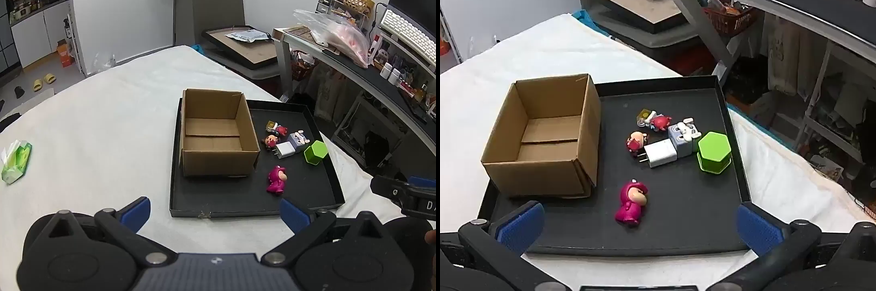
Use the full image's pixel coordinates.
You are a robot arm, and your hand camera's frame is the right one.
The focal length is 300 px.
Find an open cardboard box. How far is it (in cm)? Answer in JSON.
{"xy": [547, 140], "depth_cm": 53.2}
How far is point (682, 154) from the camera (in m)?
0.48
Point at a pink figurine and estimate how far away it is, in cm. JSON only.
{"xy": [632, 197], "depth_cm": 40.9}
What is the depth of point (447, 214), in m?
0.44
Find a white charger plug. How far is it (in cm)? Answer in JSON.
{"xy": [660, 153], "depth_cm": 47.5}
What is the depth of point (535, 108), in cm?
55.5
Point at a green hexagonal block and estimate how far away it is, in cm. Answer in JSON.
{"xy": [714, 152], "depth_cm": 42.9}
